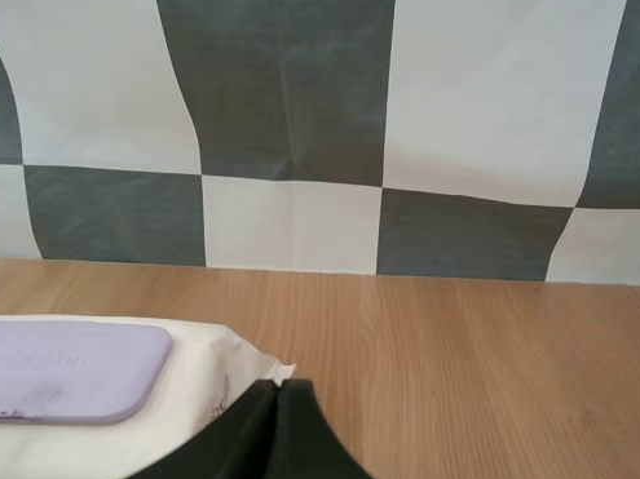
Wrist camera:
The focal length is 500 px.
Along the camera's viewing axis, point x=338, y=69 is 36 cm out.
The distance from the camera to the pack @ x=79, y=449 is 20 cm.
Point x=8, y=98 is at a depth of 42 cm.
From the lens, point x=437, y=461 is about 28 cm away.
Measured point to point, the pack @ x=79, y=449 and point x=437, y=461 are 19 cm apart.
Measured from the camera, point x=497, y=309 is 42 cm away.
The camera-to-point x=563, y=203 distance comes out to 41 cm.
